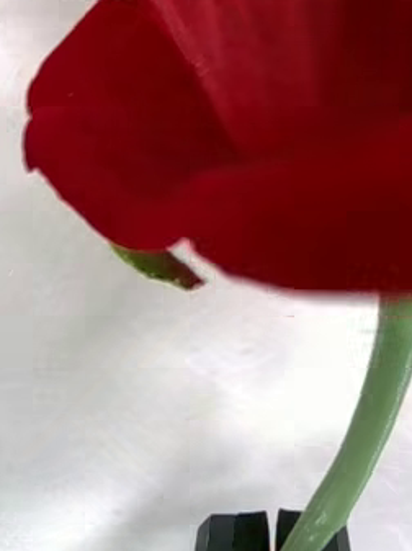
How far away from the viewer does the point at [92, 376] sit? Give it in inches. 4.5 inches
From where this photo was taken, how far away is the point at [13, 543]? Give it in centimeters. 13.0 centimeters
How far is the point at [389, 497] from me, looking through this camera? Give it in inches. 5.0 inches
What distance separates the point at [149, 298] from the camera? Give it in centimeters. 10.8 centimeters
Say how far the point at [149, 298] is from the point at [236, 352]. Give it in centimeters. 1.8 centimeters
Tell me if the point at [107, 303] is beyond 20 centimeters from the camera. no
